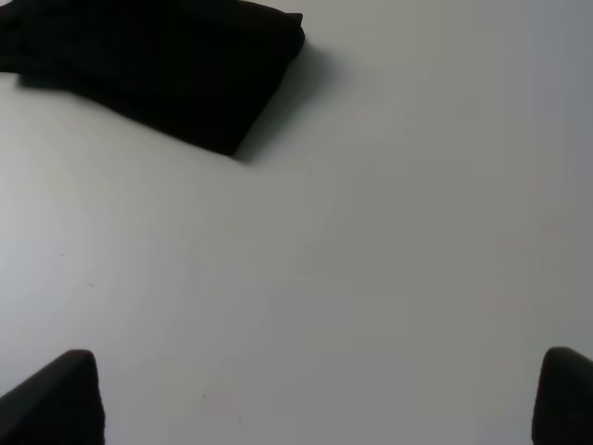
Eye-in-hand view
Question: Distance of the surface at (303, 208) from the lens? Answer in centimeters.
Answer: 43

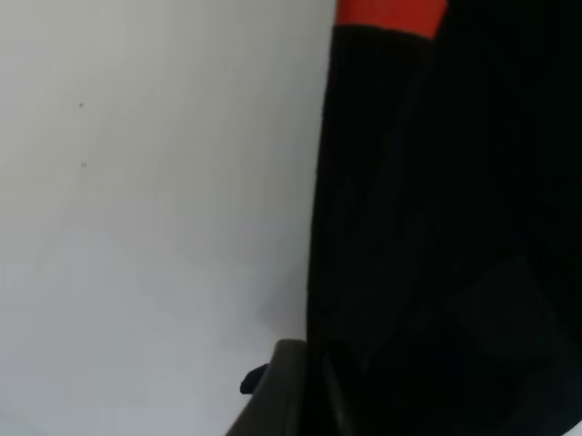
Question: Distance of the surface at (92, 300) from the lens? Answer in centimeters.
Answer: 29

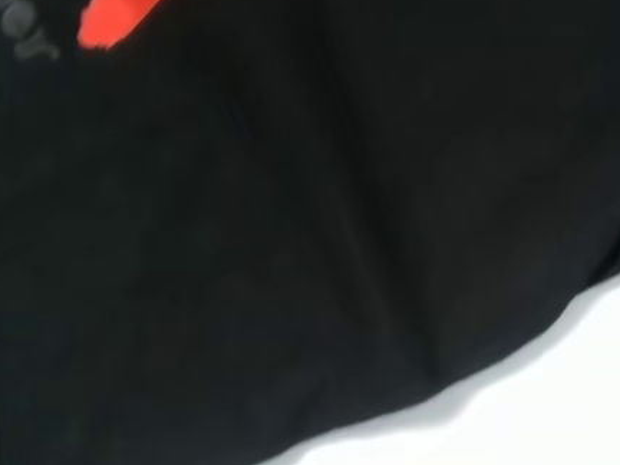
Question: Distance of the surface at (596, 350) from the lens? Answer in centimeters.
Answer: 21

